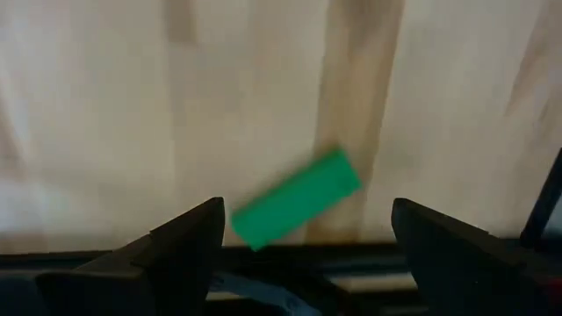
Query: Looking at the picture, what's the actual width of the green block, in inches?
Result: About 1.3 in.
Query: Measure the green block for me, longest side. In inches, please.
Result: Approximately 3.6 in.
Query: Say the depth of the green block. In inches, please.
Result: I'd estimate 7.6 in.
